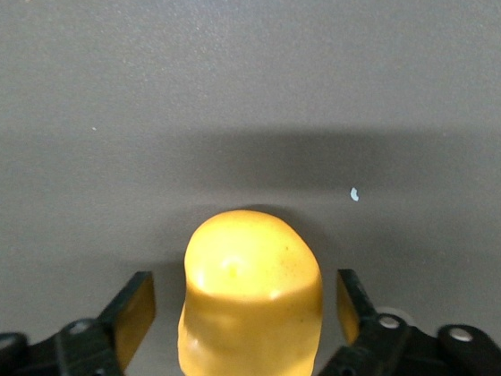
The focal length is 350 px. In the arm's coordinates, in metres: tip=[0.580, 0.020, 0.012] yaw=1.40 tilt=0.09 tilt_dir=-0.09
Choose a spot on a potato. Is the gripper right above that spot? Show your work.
Potato: at (252, 300)
Where the gripper would land: (246, 296)
Error right in the picture ~ 0.004 m
Error up in the picture ~ 0.017 m
Picture right, in the arm's axes = (cos(yaw), sin(yaw)) = (cos(1.40), sin(1.40)) = (0.170, 0.985)
Picture up, in the arm's axes = (-sin(yaw), cos(yaw)) = (-0.985, 0.170)
Move = error right * picture right + error up * picture up = 0.004 * (0.170, 0.985) + 0.017 * (-0.985, 0.170) = (-0.016, 0.007) m
Goal = tip + move = (0.580, 0.020) + (-0.016, 0.007) = (0.564, 0.027) m
Length of the move = sqrt((-0.016)**2 + 0.007**2) = 0.017 m
Lined up (within 0.02 m)? 0.017 < 0.02, so yes
